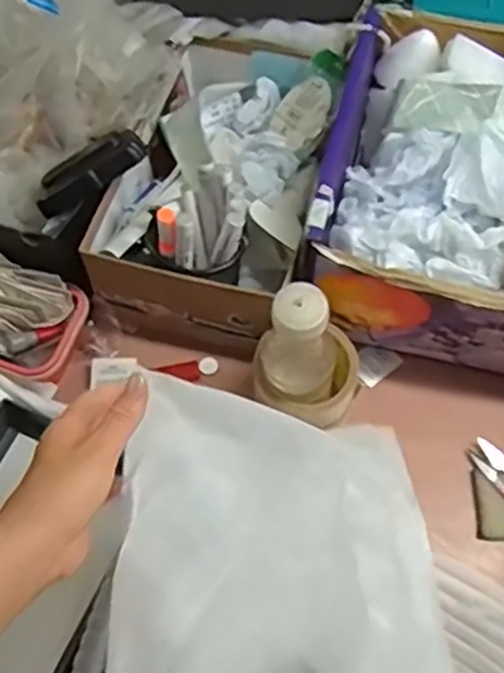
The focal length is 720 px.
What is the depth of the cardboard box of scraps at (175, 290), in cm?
70.4
